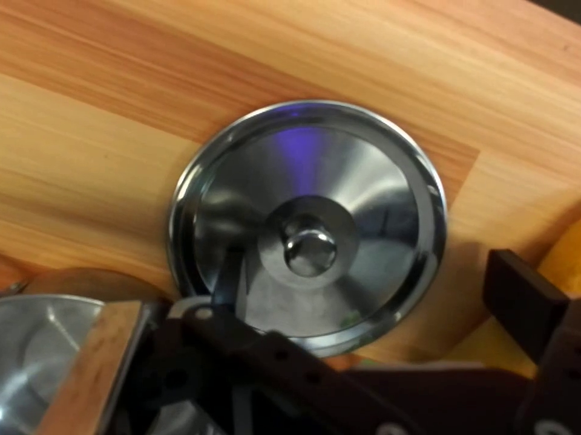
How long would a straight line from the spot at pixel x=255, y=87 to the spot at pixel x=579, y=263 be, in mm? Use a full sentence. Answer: The spot at pixel x=579, y=263 lies at a distance from the spot at pixel x=255, y=87 of about 118 mm.
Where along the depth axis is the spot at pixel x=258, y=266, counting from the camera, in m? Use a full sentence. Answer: The z-distance from the camera to the spot at pixel x=258, y=266 is 0.159 m.
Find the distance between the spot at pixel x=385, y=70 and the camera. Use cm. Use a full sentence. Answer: The camera is separated from the spot at pixel x=385, y=70 by 14.1 cm.
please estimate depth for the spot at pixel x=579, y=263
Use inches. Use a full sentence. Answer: The distance between the lens and the spot at pixel x=579, y=263 is 5.6 in.
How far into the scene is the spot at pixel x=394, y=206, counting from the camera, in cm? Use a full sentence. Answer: The distance between the lens and the spot at pixel x=394, y=206 is 15.5 cm.
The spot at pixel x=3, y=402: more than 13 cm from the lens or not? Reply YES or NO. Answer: YES.
